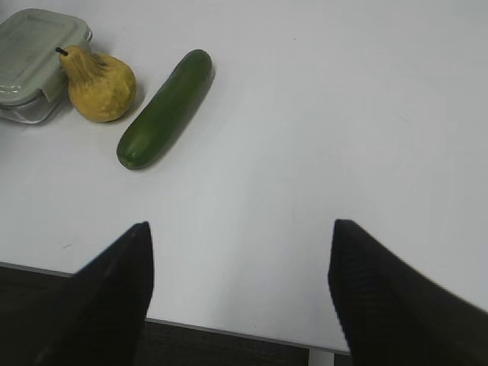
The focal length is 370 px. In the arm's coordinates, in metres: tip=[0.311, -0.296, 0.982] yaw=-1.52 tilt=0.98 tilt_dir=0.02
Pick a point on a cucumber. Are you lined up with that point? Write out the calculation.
Cucumber: pixel (165, 107)
Going straight down, the gripper lands at: (229, 342)
Offset right in the image ~ -0.068 m
Offset up in the image ~ 0.225 m
Image right, in the arm's axes = (cos(yaw), sin(yaw)) = (cos(-1.52), sin(-1.52)) = (0.051, -0.999)
Image up, in the arm's axes = (-sin(yaw), cos(yaw)) = (0.999, 0.051)
Move = offset right * image right + offset up * image up = -0.068 * (0.051, -0.999) + 0.225 * (0.999, 0.051) = (0.221, 0.079) m
Goal = tip + move = (0.311, -0.296) + (0.221, 0.079) = (0.532, -0.217) m
Distance to move = sqrt(0.221**2 + 0.079**2) = 0.235 m
Lined up (within 0.02 m)? 0.235 >= 0.02, so no
